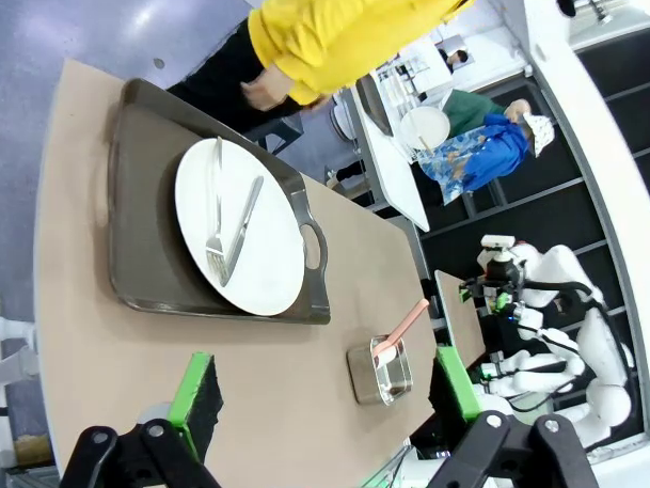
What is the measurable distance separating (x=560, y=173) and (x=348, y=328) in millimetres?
4114

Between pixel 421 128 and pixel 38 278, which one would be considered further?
pixel 421 128

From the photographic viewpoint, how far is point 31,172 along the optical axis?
1.040 meters

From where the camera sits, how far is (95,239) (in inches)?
13.02

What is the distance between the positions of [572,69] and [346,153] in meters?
2.903

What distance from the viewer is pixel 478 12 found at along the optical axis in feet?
11.193

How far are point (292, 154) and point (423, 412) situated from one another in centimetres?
223.0

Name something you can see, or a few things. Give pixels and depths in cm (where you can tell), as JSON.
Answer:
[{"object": "pan", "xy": [379, 368]}, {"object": "tray", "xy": [129, 204], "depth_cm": 37.7}, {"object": "bench", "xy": [86, 344], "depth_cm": 28.8}]

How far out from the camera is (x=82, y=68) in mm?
361

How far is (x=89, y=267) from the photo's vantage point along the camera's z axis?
31.5 centimetres

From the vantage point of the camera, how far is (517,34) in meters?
3.481

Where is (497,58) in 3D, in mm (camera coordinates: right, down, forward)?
(1960, -2108, 3747)

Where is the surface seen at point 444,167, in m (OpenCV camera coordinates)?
(0.691, -0.446, 2.144)

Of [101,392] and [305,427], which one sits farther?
[305,427]

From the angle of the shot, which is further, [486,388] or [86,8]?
[486,388]

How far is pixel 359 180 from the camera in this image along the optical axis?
341.5 centimetres

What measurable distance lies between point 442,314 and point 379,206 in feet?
2.979

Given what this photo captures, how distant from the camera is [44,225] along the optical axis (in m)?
0.284
